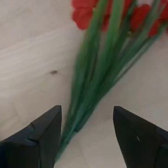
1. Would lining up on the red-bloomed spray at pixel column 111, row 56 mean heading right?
Yes.
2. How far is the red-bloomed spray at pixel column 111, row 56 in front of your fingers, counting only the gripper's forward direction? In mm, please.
28mm.
